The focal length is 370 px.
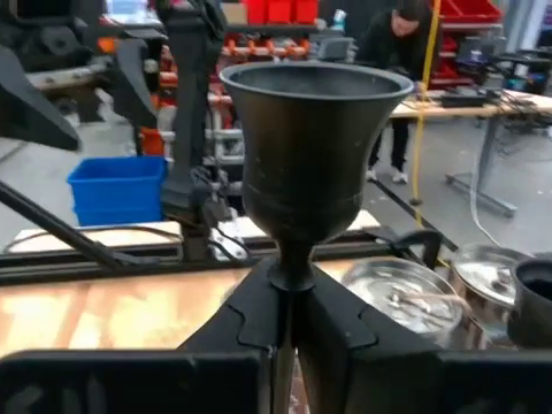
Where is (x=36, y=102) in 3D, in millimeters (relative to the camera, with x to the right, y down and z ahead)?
(-149, -65, 219)

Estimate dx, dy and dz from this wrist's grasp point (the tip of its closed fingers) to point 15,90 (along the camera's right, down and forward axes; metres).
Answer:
(-0.161, -0.091, 0.105)

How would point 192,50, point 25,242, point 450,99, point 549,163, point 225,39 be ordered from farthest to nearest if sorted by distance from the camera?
point 549,163, point 450,99, point 225,39, point 25,242, point 192,50

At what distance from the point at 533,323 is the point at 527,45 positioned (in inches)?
227.94

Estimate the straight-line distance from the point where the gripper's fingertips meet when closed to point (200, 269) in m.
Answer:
0.548

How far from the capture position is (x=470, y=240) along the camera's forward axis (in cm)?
246.0

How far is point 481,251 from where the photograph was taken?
1.003 feet

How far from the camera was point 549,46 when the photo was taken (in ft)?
16.027

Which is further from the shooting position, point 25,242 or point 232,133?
point 232,133

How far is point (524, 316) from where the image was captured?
0.460 feet

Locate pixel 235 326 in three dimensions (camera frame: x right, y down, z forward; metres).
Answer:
(-0.007, 0.021, 0.066)

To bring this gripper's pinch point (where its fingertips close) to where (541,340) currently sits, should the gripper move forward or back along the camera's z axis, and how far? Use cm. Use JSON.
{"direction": "forward", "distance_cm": 2.8}

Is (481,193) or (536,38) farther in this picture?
(536,38)

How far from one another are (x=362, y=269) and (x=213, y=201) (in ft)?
1.207

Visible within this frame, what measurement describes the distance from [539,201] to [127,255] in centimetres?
330.7

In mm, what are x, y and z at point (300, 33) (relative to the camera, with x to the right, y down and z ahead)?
(129, -942, 2052)

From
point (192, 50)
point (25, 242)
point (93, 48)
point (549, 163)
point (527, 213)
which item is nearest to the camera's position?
point (93, 48)

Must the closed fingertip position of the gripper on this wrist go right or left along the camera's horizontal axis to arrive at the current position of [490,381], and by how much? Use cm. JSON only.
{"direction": "right", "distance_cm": 1.9}

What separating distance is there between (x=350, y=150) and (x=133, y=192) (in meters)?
2.164

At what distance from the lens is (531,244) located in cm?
243.1

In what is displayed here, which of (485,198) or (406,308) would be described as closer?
(406,308)

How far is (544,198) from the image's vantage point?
3.067 m

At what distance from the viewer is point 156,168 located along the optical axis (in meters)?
2.323

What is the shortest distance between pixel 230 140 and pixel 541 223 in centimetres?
218.6

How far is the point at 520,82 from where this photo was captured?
4.674 meters

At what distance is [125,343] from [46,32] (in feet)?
1.281

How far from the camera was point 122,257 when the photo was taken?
606 mm
